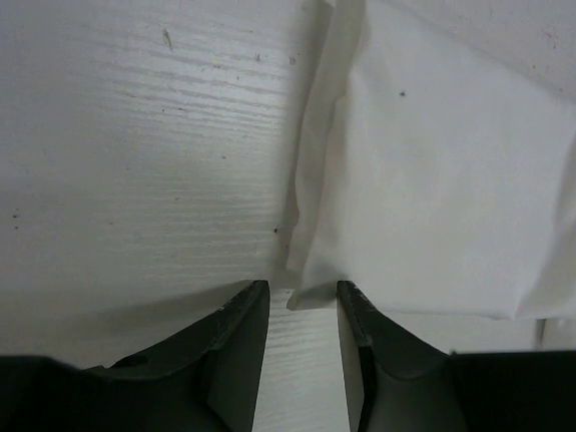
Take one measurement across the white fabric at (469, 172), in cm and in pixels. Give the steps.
Real size ~ 13.0 cm
Edge pixels: (461, 314), (476, 49)
Size in pixels = sqrt((476 - 461)**2 + (314 - 49)**2) = 265 px
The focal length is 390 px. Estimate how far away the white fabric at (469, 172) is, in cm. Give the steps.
Depth = focal length * real size / size in pixels = 390 * 13.0 / 265 = 19.1 cm
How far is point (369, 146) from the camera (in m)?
0.15
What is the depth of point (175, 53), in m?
0.12
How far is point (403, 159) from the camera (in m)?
0.17
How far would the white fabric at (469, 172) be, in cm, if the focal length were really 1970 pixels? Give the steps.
Depth = focal length * real size / size in pixels = 1970 * 13.0 / 265 = 96.6 cm
